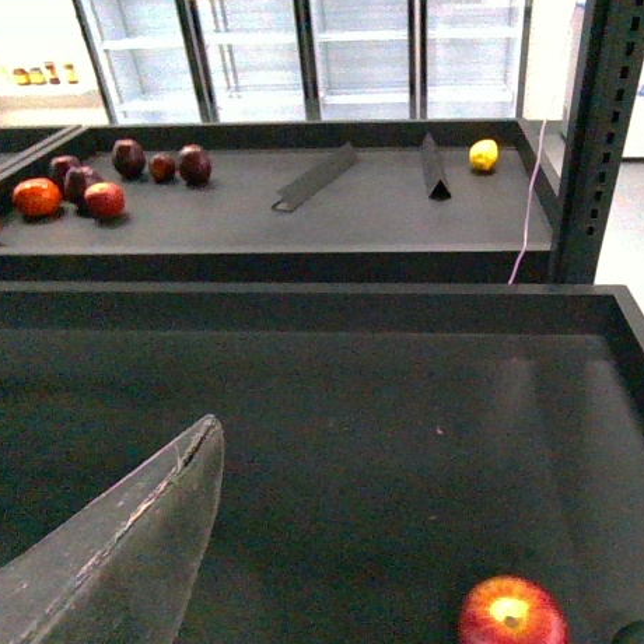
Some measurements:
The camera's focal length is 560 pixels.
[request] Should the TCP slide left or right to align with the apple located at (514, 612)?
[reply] For the apple located at (514, 612), it's right.
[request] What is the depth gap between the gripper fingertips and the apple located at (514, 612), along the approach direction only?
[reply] 168 mm forward.
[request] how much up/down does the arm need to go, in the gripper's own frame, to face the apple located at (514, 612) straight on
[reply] Jog 324 mm down.
